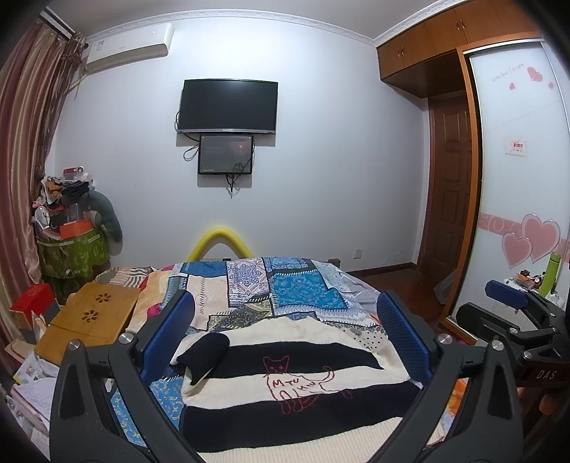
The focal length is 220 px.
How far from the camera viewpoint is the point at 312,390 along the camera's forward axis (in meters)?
0.306

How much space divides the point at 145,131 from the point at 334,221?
5.845ft

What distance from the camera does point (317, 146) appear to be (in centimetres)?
172.5

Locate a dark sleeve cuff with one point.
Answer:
(205, 352)

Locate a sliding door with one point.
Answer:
(516, 213)

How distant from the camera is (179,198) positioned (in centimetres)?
152.7

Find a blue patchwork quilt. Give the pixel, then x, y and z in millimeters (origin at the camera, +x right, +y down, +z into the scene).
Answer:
(270, 285), at (-60, 218, 842)

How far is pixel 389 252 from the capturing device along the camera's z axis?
2.214 m

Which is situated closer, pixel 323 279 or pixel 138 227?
pixel 323 279

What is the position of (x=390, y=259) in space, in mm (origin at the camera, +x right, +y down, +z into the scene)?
(1175, 330, 2244)

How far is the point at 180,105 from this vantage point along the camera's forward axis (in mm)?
1300

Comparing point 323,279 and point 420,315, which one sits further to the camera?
point 420,315

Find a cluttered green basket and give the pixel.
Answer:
(71, 249)

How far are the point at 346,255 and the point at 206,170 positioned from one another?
1469 mm

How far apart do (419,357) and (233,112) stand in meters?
1.692

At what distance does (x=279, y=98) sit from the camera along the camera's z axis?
154.1 cm

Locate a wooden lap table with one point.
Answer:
(89, 320)

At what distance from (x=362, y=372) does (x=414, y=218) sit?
230.4cm

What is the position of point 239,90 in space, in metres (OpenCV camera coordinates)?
(-0.345, -1.049, 1.385)

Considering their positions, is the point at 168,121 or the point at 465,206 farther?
the point at 465,206

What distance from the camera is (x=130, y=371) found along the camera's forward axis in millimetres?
49

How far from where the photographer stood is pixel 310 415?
0.229 meters
